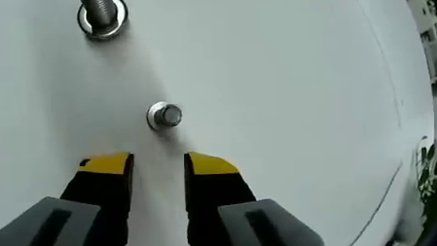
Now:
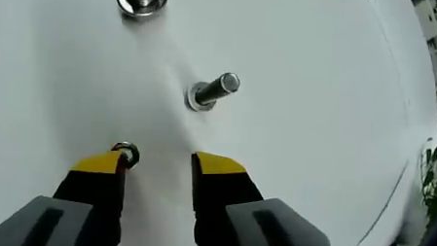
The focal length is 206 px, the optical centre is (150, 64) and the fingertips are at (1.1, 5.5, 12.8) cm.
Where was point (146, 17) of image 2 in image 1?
[108, 37]
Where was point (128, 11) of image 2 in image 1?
[89, 32]
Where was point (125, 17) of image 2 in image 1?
[87, 36]
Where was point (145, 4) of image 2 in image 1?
[105, 24]
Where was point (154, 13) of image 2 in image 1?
[114, 32]
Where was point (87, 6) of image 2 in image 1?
[54, 25]
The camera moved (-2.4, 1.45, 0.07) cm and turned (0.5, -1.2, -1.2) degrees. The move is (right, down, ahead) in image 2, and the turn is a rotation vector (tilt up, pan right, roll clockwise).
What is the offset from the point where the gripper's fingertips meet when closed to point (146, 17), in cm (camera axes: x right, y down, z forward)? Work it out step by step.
Same point in image 1: (108, 37)
Lens distortion: small
Without the rotation = (108, 37) rotated by (-0.5, 1.2, 1.2) degrees = (113, 38)
Disparity in x = 113 - 146 = -33 px
Pixels from centre = 113 - 150 = -37 px
Depth = (focal length × move right - pixels from centre × move ahead) / disparity = (206 × (-2.4) - (-37) × 0.07) / (-33) = (-494.4 - (-2.59)) / (-33) = -491.81 / (-33) = 14.9 cm
Right of the camera = (x - centre x) × depth / focal length = (146 - 150) × 14.9 / 206 = -0.3 cm
Down from the camera = (y - centre y) × depth / focal length = (17 - 64) × 14.9 / 206 = -3.4 cm
Offset = (right, down, depth) - fingertips = (-0.3, -3.4, 14.9) - (1.1, 5.5, 12.8) = (-1.4, -8.9, 2.1) cm
Between the fingers? no
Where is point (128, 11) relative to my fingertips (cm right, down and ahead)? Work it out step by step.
Same point in image 1: (89, 32)
Lens distortion: small
Without the rotation = (89, 32) rotated by (-0.5, 1.2, 1.2) degrees = (94, 33)
Disparity in x = 94 - 128 = -34 px
Pixels from centre = 94 - 150 = -56 px
Depth = (focal length × move right - pixels from centre × move ahead) / disparity = (206 × (-2.4) - (-56) × 0.07) / (-34) = (-494.4 - (-3.92)) / (-34) = -490.48 / (-34) = 14.4 cm
Right of the camera = (x - centre x) × depth / focal length = (128 - 150) × 14.4 / 206 = -1.5 cm
Down from the camera = (y - centre y) × depth / focal length = (11 - 64) × 14.4 / 206 = -3.7 cm
Offset = (right, down, depth) - fingertips = (-1.5, -3.7, 14.4) - (1.1, 5.5, 12.8) = (-2.6, -9.2, 1.6) cm
Between the fingers? no
